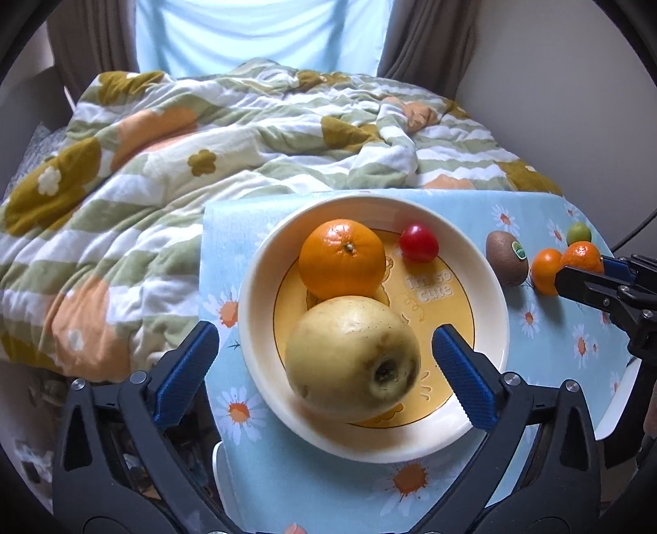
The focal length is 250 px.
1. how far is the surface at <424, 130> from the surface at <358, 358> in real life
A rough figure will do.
87 cm.
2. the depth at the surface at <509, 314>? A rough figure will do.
20 cm.
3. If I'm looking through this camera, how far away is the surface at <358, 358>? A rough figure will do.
10 cm.
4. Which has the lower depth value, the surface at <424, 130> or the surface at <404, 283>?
The surface at <404, 283>.
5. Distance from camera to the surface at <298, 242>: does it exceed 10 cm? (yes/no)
Yes.
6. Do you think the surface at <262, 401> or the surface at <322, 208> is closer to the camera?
The surface at <262, 401>.
